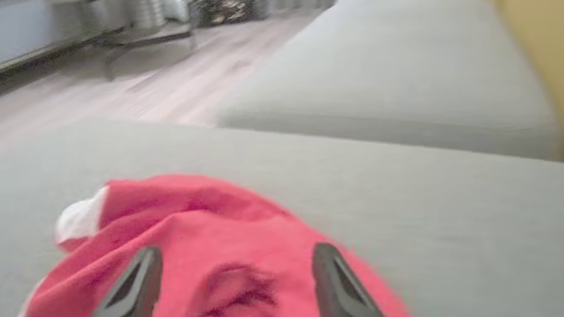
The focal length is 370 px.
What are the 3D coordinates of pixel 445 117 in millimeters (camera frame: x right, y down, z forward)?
(244, -59, 614)

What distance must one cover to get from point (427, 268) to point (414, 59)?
1.955ft

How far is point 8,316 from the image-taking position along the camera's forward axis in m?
0.242

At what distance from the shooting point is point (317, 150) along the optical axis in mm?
443

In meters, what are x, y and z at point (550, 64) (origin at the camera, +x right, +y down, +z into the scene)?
(0.494, -0.170, 0.786)

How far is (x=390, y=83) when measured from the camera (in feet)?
2.259

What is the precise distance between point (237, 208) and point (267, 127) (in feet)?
1.379

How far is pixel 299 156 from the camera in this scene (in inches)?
16.90

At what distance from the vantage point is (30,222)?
33.8 centimetres

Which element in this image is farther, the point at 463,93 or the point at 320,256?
the point at 463,93

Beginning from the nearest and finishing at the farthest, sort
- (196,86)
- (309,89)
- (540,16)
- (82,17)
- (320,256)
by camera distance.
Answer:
1. (320,256)
2. (309,89)
3. (540,16)
4. (196,86)
5. (82,17)

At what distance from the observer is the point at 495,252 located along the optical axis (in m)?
0.279

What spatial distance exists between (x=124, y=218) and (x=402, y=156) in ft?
0.981

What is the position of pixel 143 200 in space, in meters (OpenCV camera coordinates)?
(-0.095, 0.028, 0.245)

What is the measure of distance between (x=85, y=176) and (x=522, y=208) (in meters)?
0.434

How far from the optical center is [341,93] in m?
0.681

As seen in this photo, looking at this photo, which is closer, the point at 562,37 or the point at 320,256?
the point at 320,256

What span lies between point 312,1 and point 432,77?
3365 mm

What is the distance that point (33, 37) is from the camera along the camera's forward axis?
2.259m

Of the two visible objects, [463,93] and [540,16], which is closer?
[463,93]

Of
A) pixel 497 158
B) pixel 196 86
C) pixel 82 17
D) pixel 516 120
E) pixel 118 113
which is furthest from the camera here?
pixel 82 17

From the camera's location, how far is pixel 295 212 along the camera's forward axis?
0.326 m

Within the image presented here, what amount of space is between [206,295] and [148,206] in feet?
0.280
